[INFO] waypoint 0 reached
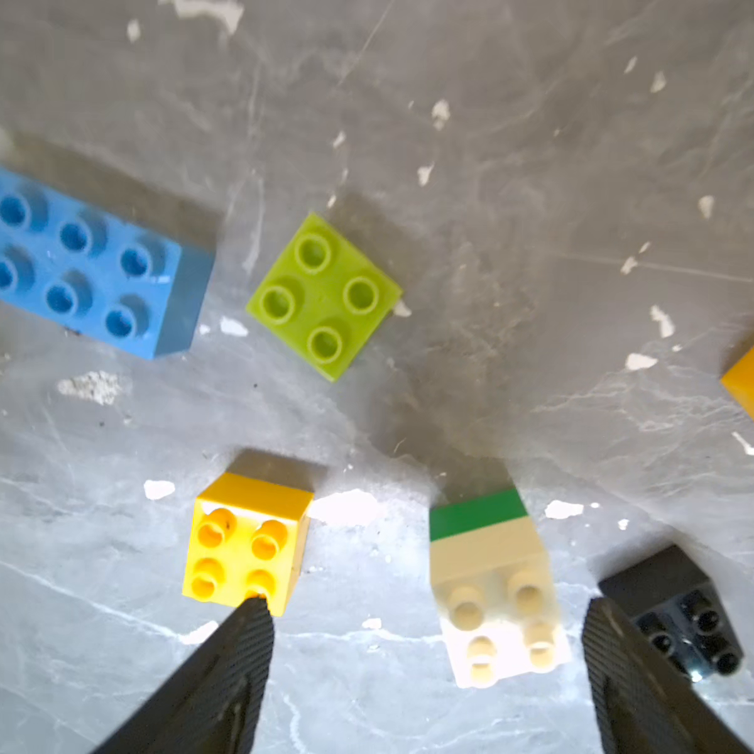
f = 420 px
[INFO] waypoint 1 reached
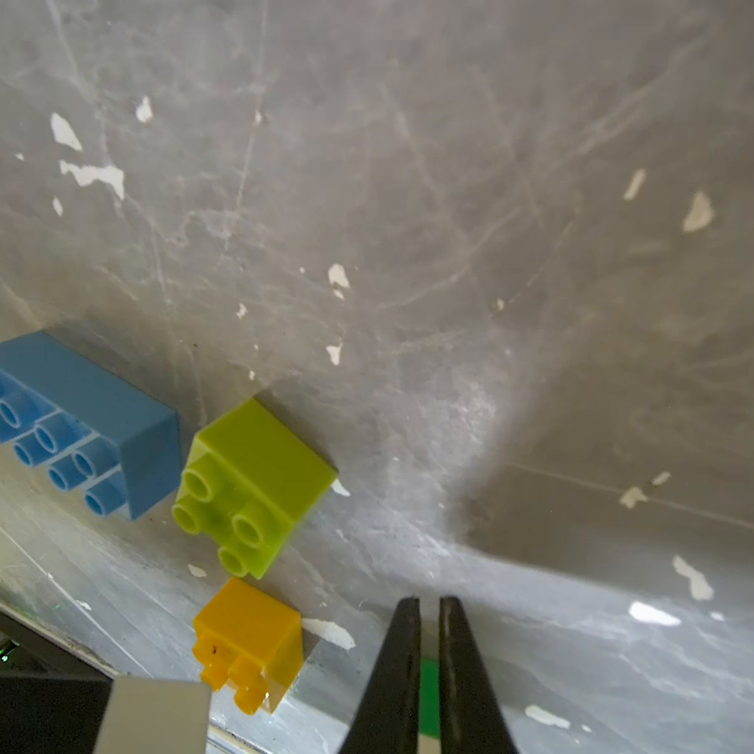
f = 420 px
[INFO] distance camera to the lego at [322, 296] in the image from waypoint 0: 0.118 m
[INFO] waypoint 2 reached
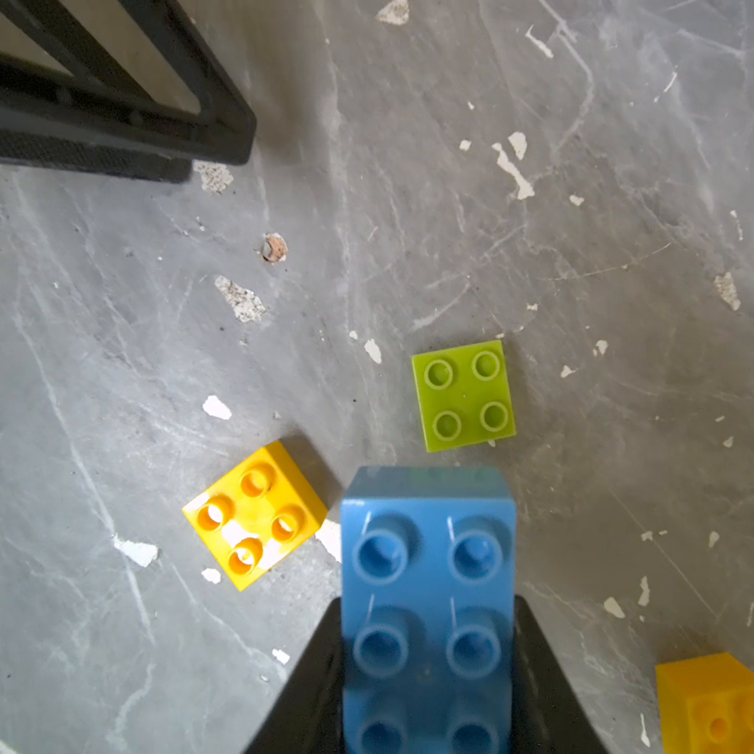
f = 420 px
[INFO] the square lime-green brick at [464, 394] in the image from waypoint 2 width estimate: 0.032 m
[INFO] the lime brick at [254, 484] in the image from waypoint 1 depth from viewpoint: 0.104 m
